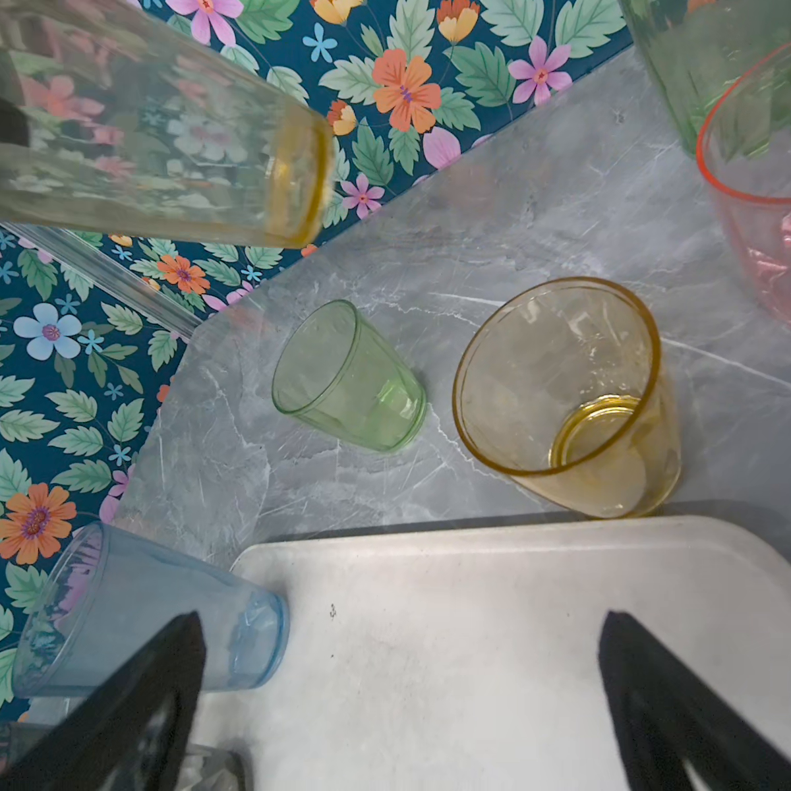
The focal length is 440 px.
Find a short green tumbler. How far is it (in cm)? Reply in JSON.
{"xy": [345, 383], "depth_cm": 27.5}
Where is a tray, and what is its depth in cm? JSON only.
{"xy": [437, 685], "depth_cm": 23.4}
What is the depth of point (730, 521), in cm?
18.9
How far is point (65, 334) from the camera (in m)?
0.732
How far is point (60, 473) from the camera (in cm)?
68.8
